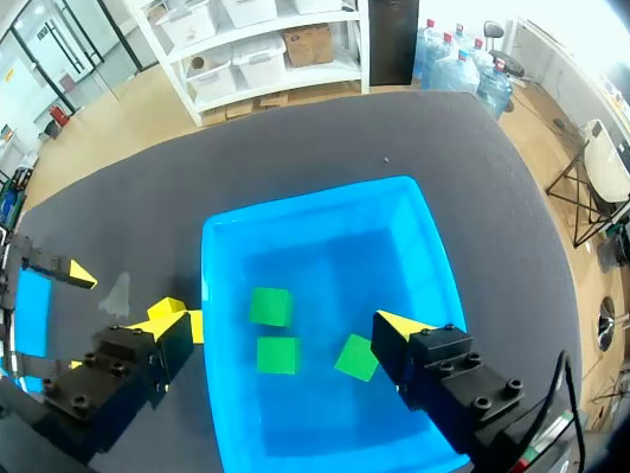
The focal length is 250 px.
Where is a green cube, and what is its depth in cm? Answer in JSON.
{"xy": [358, 360], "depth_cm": 15.8}
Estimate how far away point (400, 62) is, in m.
1.194
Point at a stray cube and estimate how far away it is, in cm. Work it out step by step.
Pixel: (271, 304)
Edges: (269, 324), (273, 288)
Apparent span = sqrt((273 - 269)**2 + (324 - 288)**2) = 36 px
Actual span ~ 2.9 cm
Depth = focal length * actual span / apparent span = 250 * 2.9 / 36 = 20.1 cm
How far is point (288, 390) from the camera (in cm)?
18.4
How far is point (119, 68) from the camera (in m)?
2.222
